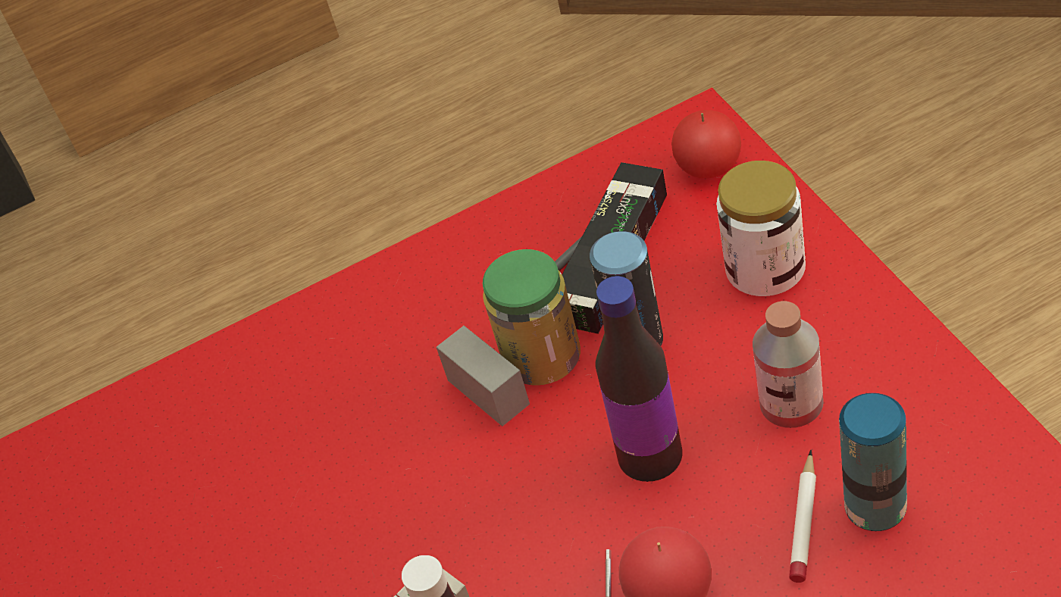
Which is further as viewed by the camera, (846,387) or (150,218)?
(150,218)

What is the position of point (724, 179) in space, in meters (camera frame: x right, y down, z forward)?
(0.183, -0.112, 1.534)

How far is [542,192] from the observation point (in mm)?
1736

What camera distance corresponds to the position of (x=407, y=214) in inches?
103.22

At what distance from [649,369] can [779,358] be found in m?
0.127

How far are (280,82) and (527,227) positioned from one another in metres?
1.313

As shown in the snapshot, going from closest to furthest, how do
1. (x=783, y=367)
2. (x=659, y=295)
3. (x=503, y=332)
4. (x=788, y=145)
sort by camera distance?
(x=783, y=367) → (x=503, y=332) → (x=659, y=295) → (x=788, y=145)

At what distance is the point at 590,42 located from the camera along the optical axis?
2.818 metres

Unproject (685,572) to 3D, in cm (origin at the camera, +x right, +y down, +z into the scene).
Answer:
(12.7, 22.4, 132.7)

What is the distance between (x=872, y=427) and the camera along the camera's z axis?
1302mm

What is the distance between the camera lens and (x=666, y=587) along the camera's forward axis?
4.344 feet

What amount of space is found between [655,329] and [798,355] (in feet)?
0.568

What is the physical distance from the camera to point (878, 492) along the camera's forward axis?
134.4 centimetres

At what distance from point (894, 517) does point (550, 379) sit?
0.355m

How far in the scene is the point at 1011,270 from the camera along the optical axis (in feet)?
7.625

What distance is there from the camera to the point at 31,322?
2614 millimetres

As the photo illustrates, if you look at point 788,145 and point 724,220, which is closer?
point 724,220
